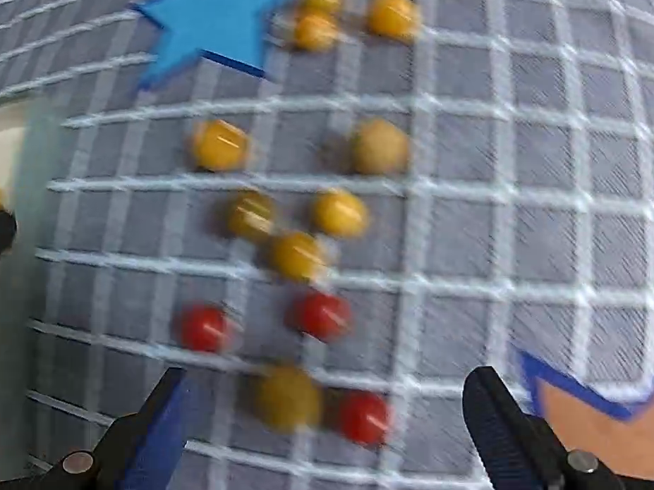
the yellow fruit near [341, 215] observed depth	17.8 cm
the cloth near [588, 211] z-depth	17.3 cm
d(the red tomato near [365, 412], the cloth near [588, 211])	13.3 cm
